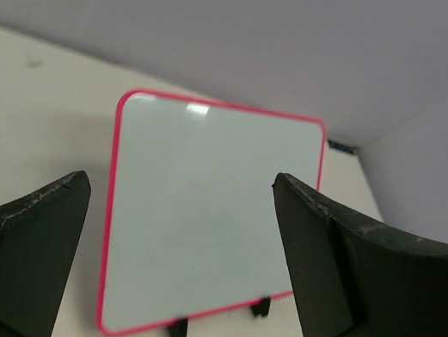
The fingertips would come level with the whiteboard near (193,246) after a forward move of nine centimetres.
